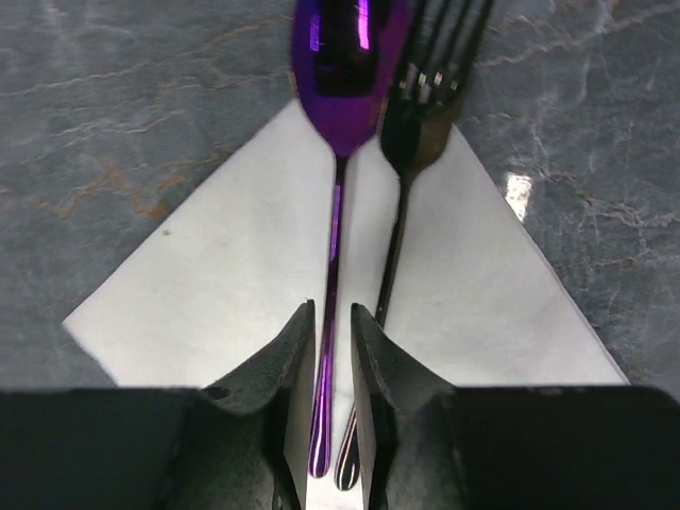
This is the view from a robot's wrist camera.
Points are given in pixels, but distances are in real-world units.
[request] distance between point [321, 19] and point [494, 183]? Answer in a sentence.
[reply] I get 0.076m.
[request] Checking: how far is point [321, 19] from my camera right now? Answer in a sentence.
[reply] It's roughly 0.120m from the lens.
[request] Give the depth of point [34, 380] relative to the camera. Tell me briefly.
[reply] 0.237m.
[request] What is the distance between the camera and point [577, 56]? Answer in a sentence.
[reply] It's about 0.124m away.
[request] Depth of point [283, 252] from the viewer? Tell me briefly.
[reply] Close to 0.168m.
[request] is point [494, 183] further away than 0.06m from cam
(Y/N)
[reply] Y.
